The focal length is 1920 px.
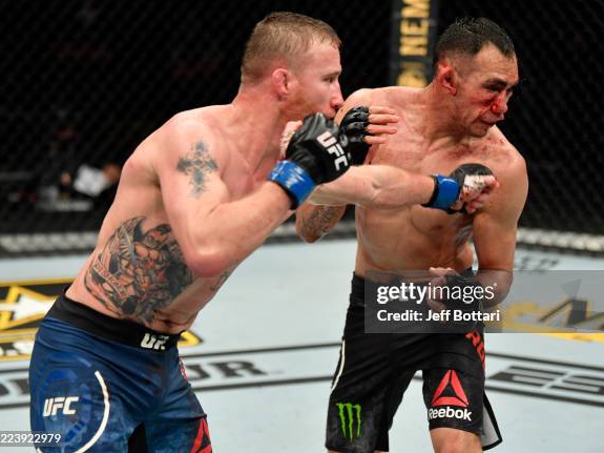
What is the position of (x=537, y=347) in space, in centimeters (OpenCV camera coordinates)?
(96, 49, 784)

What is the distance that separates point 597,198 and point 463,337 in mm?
8720

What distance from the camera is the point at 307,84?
12.3 feet

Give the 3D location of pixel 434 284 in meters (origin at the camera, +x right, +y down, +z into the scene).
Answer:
(0.32, 0.14, 4.62)

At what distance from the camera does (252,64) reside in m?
3.80

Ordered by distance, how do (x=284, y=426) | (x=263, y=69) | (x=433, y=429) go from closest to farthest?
(x=263, y=69) < (x=433, y=429) < (x=284, y=426)

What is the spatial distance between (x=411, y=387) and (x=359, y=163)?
2.18m

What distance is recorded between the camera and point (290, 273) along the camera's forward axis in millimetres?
10188

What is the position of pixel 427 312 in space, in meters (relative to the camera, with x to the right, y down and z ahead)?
(0.31, 0.22, 4.82)

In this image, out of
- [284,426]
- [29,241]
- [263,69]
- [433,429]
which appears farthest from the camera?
[29,241]

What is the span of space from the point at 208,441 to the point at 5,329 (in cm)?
387

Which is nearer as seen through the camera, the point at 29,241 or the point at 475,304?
the point at 475,304

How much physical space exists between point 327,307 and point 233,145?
16.9 feet

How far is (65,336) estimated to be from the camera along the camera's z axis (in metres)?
3.87

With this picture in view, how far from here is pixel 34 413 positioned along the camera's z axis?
382 centimetres

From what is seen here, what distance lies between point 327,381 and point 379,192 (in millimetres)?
2643

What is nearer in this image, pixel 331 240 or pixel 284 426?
pixel 284 426

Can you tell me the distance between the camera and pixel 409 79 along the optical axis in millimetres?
11373

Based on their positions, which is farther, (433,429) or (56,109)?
(56,109)

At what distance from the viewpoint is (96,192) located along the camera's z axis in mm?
12761

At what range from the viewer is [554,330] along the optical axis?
8.32 m

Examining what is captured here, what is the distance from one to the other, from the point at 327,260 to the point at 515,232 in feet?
19.8

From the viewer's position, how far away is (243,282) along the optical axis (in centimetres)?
967
